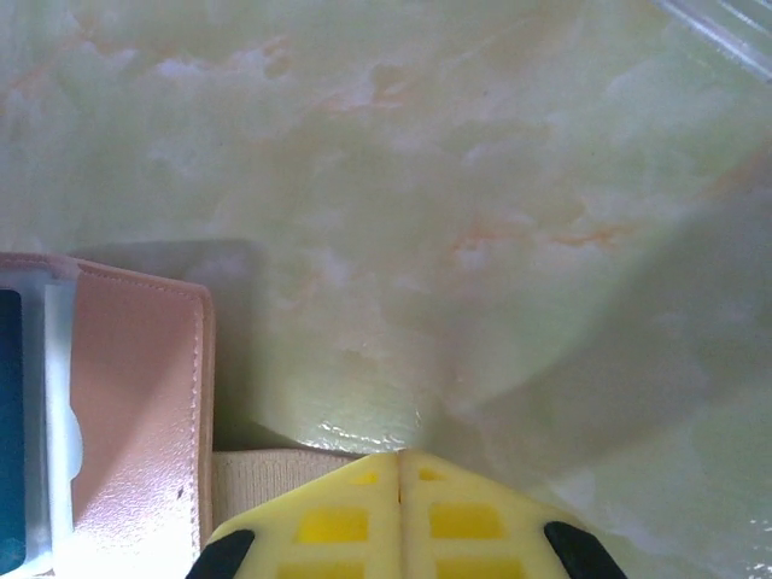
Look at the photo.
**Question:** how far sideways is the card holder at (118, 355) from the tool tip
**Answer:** 7.0 cm left.

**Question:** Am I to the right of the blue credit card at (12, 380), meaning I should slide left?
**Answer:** Yes.

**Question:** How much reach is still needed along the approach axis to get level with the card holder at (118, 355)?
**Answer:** 3.1 cm.

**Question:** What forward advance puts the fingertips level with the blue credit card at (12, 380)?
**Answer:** 3.4 cm.

